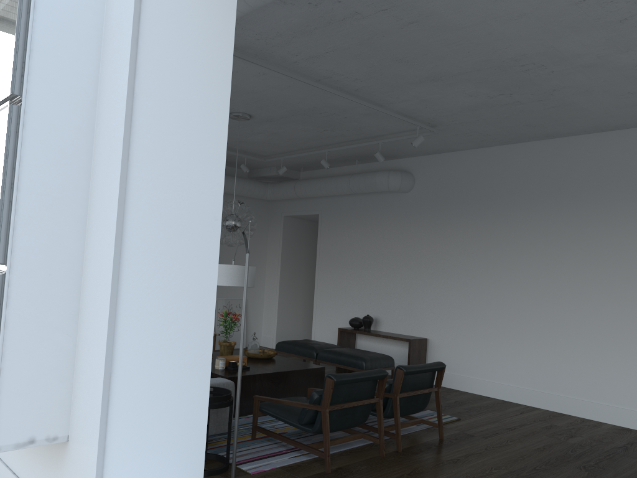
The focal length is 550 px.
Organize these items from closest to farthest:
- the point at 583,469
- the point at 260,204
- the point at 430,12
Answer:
the point at 430,12, the point at 583,469, the point at 260,204

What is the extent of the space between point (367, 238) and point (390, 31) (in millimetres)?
4892

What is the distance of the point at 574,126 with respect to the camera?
6.10 m

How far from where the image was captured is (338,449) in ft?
14.8

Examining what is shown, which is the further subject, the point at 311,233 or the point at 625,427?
the point at 311,233

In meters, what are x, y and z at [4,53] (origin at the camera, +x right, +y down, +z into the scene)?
(-7.70, -4.55, 13.53)

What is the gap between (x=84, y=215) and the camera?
2706 mm

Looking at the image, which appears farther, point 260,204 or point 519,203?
point 260,204

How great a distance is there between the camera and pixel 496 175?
7.17m

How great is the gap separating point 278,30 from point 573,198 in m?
4.16

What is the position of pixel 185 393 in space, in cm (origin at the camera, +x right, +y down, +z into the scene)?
(-43, 50, 178)

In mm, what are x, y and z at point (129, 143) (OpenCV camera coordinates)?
(-566, -285, 1647)

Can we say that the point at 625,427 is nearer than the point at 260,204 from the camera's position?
Yes

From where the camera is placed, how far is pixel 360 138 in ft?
23.8

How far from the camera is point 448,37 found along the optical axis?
4067mm

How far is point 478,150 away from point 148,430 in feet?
21.5

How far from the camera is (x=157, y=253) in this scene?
171 cm

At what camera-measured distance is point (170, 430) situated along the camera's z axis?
1.74m

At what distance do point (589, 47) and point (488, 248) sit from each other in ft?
11.3

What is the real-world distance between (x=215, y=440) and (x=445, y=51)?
143 inches

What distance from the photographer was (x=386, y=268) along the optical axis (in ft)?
27.4

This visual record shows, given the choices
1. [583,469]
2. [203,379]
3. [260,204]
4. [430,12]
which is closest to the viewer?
[203,379]

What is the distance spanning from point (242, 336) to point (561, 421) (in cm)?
420
